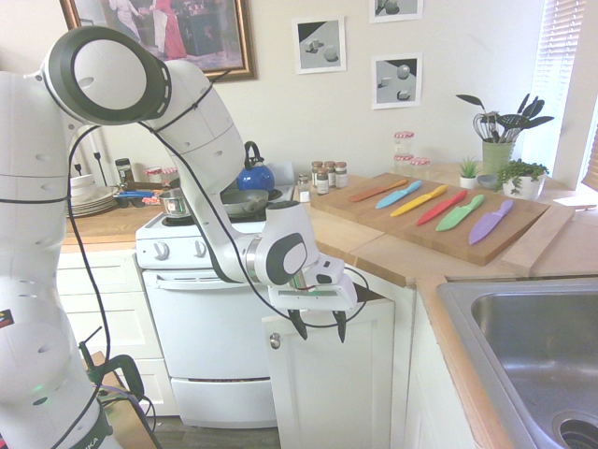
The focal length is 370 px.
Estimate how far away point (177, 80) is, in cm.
48.6
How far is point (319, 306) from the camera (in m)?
0.800
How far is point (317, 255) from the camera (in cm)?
75.5
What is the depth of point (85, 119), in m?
0.438
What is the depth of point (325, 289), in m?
0.775
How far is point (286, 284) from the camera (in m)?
0.804
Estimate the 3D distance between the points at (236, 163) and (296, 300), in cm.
37.9
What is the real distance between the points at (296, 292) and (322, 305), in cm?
6.4
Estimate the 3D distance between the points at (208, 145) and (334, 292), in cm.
41.0
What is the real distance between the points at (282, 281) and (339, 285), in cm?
14.1
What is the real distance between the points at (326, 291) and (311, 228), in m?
0.142
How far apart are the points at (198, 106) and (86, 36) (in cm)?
15.4
